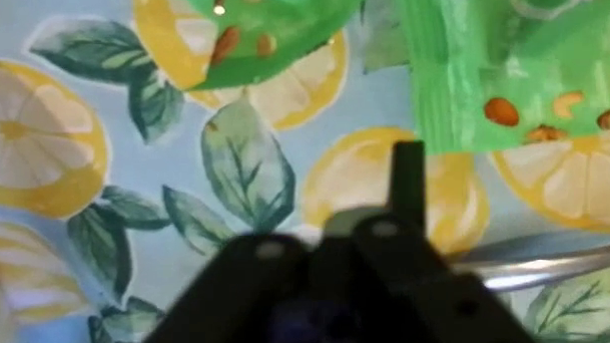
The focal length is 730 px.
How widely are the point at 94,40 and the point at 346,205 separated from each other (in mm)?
108

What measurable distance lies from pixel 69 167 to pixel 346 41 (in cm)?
13.6

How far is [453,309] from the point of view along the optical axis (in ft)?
0.31

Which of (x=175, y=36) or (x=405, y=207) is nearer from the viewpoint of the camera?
(x=405, y=207)

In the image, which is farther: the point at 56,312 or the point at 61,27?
the point at 56,312

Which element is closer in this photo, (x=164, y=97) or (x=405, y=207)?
(x=405, y=207)

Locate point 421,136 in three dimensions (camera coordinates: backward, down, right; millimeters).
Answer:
(-232, -11, 37)

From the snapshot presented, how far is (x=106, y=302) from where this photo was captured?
0.35 metres

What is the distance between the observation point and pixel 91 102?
29.0 centimetres

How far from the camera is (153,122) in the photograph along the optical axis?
11.28 inches

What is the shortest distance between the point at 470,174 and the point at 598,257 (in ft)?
0.17

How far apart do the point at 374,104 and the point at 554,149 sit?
6.3 centimetres

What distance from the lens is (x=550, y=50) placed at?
0.19 meters

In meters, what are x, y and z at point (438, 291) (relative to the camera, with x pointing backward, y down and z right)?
(-0.100, 0.016, 0.018)

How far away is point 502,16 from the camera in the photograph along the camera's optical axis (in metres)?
0.19

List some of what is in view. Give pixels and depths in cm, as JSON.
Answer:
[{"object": "flat packet", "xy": [574, 9], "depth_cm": 18.5}]

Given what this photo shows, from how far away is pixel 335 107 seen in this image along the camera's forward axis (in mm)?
256

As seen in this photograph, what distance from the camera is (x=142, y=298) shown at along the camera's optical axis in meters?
0.34
